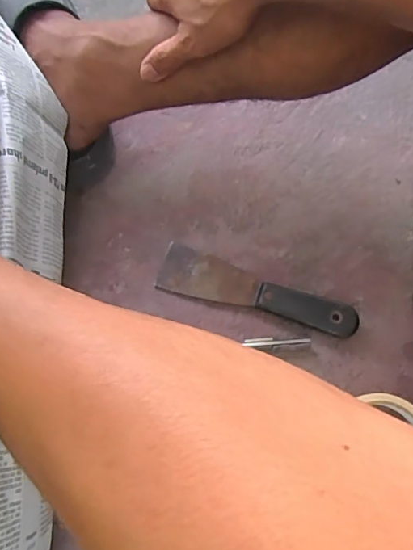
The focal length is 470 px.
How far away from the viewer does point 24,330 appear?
0.16m

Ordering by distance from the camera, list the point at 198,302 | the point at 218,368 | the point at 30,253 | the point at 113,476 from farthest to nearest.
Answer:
the point at 198,302, the point at 30,253, the point at 218,368, the point at 113,476

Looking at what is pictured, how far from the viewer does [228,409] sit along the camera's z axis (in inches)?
5.61

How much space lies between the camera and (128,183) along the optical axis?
0.51 metres

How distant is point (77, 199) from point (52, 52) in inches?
5.67

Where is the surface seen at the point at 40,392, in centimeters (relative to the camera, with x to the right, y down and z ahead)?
(-5.2, 3.7, 15.3)

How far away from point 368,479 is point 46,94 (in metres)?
0.40

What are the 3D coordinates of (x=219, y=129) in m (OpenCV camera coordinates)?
(0.014, -0.164, 0.526)

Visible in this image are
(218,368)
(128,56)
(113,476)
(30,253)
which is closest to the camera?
(113,476)

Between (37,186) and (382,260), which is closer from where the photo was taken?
(37,186)

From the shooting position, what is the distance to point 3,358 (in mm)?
160

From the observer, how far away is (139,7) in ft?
1.91

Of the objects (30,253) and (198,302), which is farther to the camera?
(198,302)

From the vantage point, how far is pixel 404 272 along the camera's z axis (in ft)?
1.57

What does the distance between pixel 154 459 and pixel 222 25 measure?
327 millimetres

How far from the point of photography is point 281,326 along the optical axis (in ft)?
1.52

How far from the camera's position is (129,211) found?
1.642ft

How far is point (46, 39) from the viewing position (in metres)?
0.43

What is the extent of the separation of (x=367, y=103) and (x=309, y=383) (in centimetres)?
46.0

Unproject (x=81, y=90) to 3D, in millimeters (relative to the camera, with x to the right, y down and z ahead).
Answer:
(-115, -170, 428)

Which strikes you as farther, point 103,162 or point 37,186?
point 103,162

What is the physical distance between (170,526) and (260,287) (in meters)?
0.35

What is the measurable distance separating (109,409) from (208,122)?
0.44m
